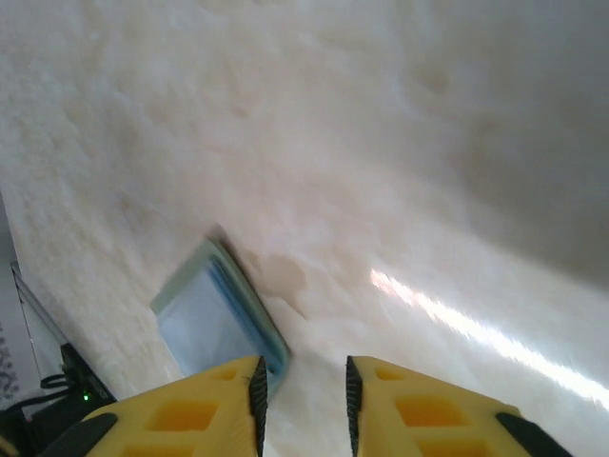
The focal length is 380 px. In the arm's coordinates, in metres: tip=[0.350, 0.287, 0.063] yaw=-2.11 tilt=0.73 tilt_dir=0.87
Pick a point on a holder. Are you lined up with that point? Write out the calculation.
Holder: at (217, 316)
Spot straight below the gripper: (411, 290)
Gap right in the picture ≈ -0.101 m
Gap up in the picture ≈ -0.047 m
Picture right, in the arm's axes = (cos(yaw), sin(yaw)) = (cos(-2.11), sin(-2.11)) = (-0.513, -0.858)
Picture up, in the arm's axes = (-sin(yaw), cos(yaw)) = (0.858, -0.513)
Move = gap right × picture right + gap up × picture up = -0.101 × (-0.513, -0.858) + (-0.047) × (0.858, -0.513) = (0.011, 0.111) m
New position = tip + move = (0.350, 0.287) + (0.011, 0.111) = (0.361, 0.398) m
Length of the move = √(0.011² + 0.111²) = 0.112 m
Lined up (within 0.02 m)? 0.112 ≥ 0.02, so no
